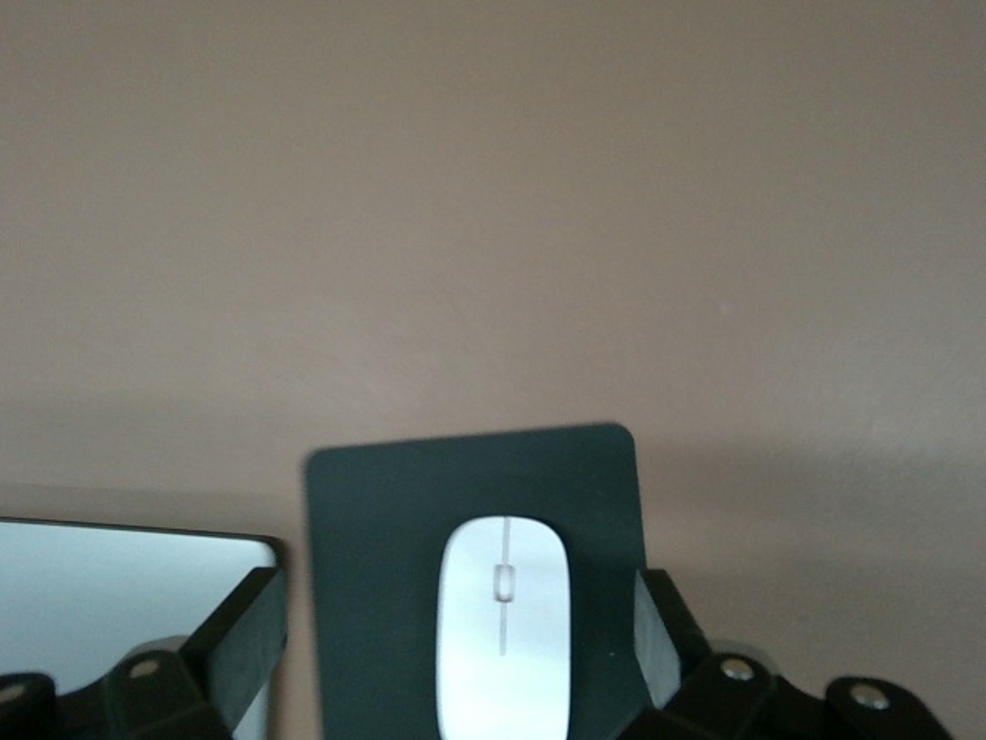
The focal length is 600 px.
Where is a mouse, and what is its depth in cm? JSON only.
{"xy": [504, 592], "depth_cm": 26.0}
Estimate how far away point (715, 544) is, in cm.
27.3
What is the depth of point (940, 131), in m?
0.280
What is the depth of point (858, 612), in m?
0.265
